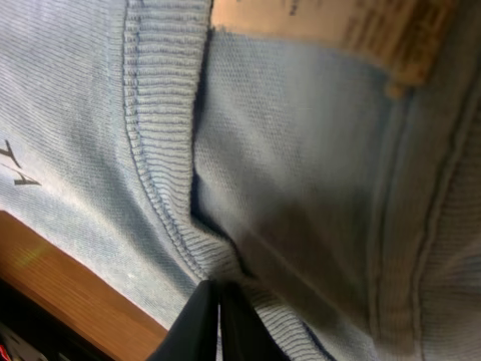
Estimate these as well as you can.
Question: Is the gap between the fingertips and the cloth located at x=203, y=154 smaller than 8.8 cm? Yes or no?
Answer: yes

